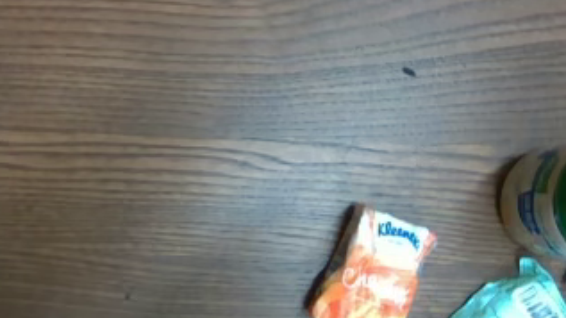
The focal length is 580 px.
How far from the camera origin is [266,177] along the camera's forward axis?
356 mm

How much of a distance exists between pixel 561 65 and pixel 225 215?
0.757ft

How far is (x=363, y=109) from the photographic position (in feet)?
1.200

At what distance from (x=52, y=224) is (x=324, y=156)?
0.170m

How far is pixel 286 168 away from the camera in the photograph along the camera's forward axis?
0.358 m

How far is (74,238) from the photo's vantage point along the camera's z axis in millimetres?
340

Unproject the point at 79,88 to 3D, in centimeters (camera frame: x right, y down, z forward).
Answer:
(-12.3, -4.2, 34.7)

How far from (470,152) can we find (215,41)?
0.172 metres

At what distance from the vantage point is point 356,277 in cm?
32.6

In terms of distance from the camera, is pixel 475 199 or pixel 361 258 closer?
pixel 361 258

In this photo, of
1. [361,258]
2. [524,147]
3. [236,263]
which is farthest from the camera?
[524,147]

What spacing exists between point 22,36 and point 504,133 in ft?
0.991

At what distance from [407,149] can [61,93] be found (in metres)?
0.214

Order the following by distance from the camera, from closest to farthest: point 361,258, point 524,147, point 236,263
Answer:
1. point 361,258
2. point 236,263
3. point 524,147

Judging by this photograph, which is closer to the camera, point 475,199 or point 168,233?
point 168,233

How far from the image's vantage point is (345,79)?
0.366 m

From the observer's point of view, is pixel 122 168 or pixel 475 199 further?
pixel 475 199

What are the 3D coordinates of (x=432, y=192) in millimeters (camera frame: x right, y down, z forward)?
(92, 21, 367)

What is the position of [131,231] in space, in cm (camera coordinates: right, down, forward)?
(-9.2, 4.4, 34.4)

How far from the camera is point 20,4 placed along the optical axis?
34.7 centimetres

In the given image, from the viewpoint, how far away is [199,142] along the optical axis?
1.157 ft

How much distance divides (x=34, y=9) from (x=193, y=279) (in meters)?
0.189

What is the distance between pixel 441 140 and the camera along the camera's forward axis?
370mm
